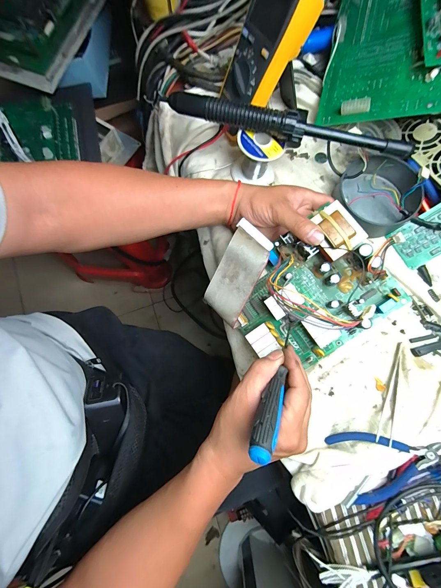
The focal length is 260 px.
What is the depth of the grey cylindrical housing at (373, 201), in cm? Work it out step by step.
Edges: (353, 160), (406, 222)
Real size across the view ≈ 11.5 cm
Size in pixels = √((406 - 353)² + (222 - 160)²) = 82 px
Depth = focal length · real size / size in pixels = 260 · 11.5 / 82 = 36.5 cm
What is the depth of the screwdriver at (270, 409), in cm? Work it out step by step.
Edges: (280, 366), (263, 466)
Real size across the view ≈ 10.4 cm
Size in pixels = √((280 - 263)² + (466 - 366)²) = 101 px
Depth = focal length · real size / size in pixels = 260 · 10.4 / 101 = 26.8 cm
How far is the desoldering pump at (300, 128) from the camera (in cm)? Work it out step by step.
Edges: (166, 100), (413, 152)
Real size across the view ≈ 31.1 cm
Size in pixels = √((413 - 166)² + (152 - 100)²) = 252 px
Depth = focal length · real size / size in pixels = 260 · 31.1 / 252 = 32.1 cm
